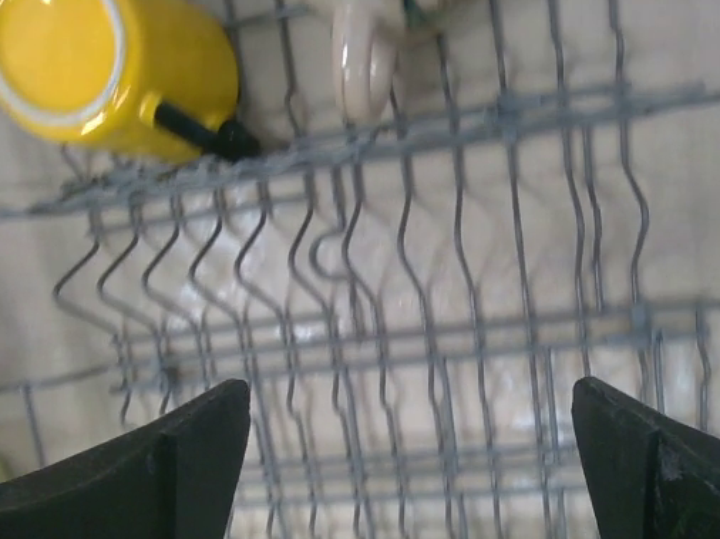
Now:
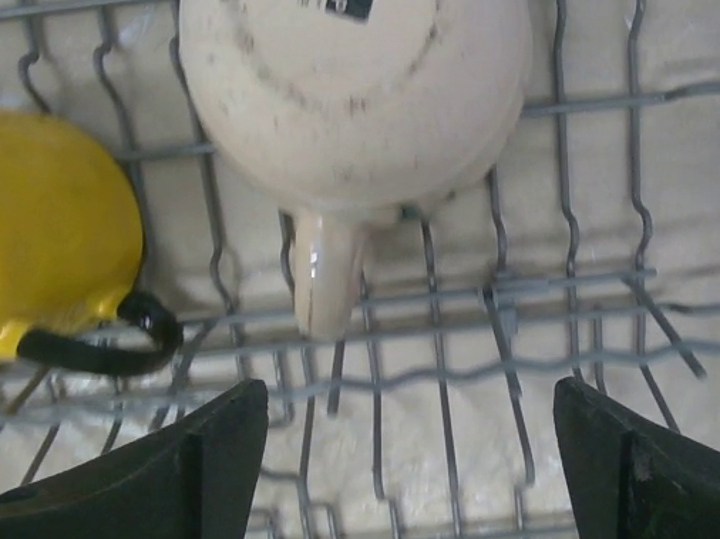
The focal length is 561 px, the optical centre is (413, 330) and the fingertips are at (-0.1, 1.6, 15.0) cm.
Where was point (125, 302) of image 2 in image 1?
[225, 124]
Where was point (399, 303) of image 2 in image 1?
[424, 123]
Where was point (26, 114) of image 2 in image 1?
out of view
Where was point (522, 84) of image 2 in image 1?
out of view
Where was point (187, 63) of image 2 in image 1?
out of view
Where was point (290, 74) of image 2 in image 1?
out of view
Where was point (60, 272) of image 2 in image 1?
[182, 74]
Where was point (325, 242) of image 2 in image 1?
[351, 27]
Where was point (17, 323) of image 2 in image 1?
[155, 93]
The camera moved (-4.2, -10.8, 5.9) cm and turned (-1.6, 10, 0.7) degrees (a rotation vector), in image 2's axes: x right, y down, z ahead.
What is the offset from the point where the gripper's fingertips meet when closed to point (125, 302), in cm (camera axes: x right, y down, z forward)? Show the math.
In image 1: (225, 124)
Lens distortion: small
With the camera's turn undone = (225, 124) rotated by (1.6, -10, -0.7) degrees = (102, 92)
Disparity in y = 92 - 302 = -210 px
Pixels from centre = 92 - 330 = -238 px
Depth = (focal length * move down - pixels from centre * move ahead) / disparity = (561 * (-10.8) - (-238) * 5.9) / (-210) = (-6058.8 - (-1404.2)) / (-210) = -4654.6 / (-210) = 22.2 cm
Right of the camera = (x - centre x) * depth / focal length = (125 - 413) * 22.2 / 561 = -11.4 cm
Down from the camera = (y - centre y) * depth / focal length = (302 - 330) * 22.2 / 561 = -1.1 cm
From the fingertips = (right, down, depth) - fingertips = (-11.4, -1.1, 22.2) - (-0.1, 1.6, 15.0) = (-11.3, -2.7, 7.2) cm
If I closed now, would that point be between the fingertips? no
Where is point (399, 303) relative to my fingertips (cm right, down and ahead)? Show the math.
In image 1: (424, 123)
Lens distortion: small
With the camera's turn undone = (424, 123) rotated by (1.6, -10, -0.7) degrees = (322, 103)
Disparity in y = 103 - 303 = -200 px
Pixels from centre = 103 - 330 = -227 px
Depth = (focal length * move down - pixels from centre * move ahead) / disparity = (561 * (-10.8) - (-227) * 5.9) / (-200) = (-6058.8 - (-1339.3)) / (-200) = -4719.5 / (-200) = 23.6 cm
Right of the camera = (x - centre x) * depth / focal length = (399 - 413) * 23.6 / 561 = -0.6 cm
Down from the camera = (y - centre y) * depth / focal length = (303 - 330) * 23.6 / 561 = -1.1 cm
From the fingertips = (right, down, depth) - fingertips = (-0.6, -1.1, 23.6) - (-0.1, 1.6, 15.0) = (-0.5, -2.7, 8.6) cm
If I closed now, would that point be between the fingertips? no
